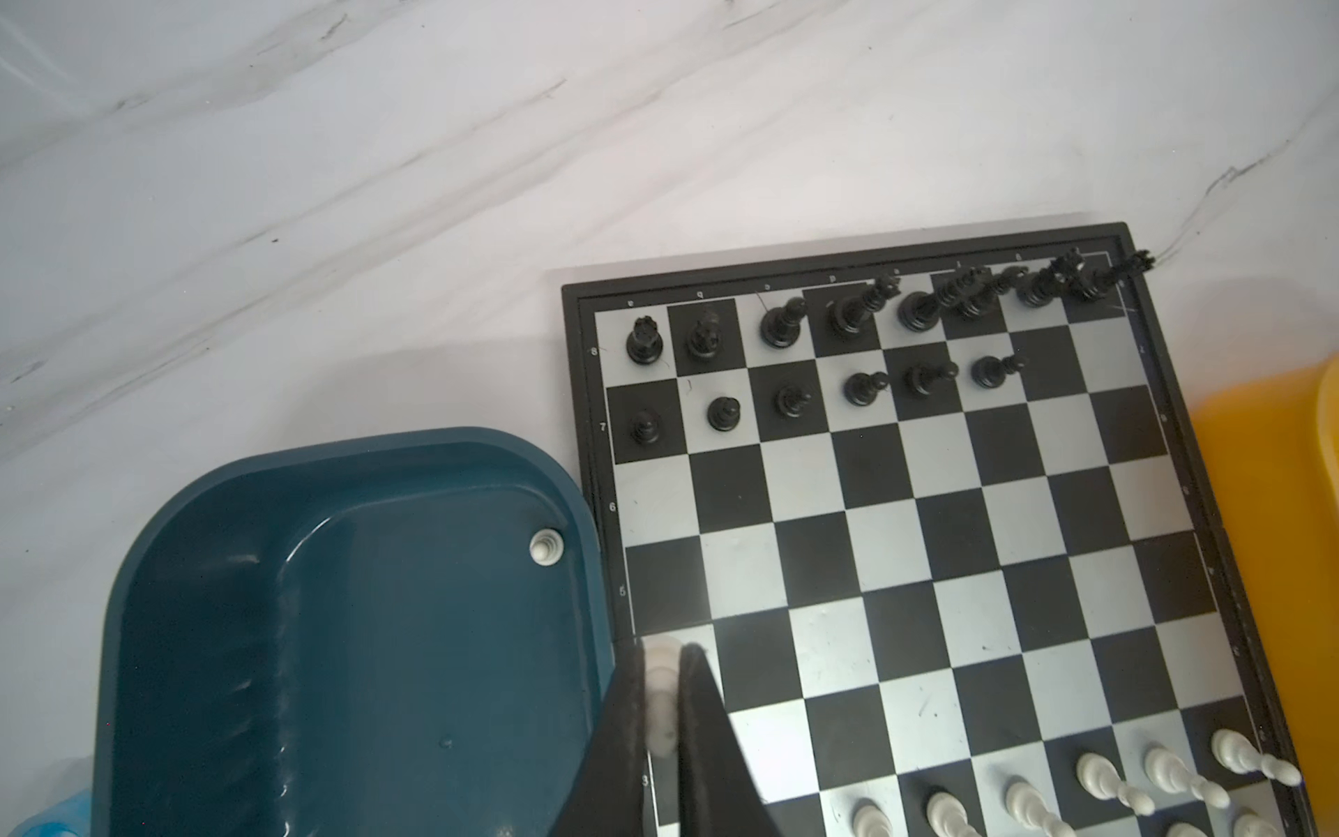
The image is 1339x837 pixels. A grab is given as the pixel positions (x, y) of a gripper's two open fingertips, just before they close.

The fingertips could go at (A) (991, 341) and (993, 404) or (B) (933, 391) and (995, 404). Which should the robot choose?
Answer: A

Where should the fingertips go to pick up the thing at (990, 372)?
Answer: [[960, 368], [1021, 377]]

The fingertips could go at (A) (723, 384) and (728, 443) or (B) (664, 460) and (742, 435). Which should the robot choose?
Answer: A

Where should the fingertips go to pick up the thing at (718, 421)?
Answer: [[689, 425], [754, 404]]

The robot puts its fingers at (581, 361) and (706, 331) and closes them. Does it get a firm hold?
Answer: No

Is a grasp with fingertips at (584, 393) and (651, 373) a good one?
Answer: No

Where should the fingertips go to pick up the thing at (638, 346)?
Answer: [[629, 409], [663, 284]]

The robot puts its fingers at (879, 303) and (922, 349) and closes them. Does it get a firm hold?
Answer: No

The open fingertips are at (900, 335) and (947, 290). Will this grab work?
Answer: Yes

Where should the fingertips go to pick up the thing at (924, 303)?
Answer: [[890, 264], [955, 358]]

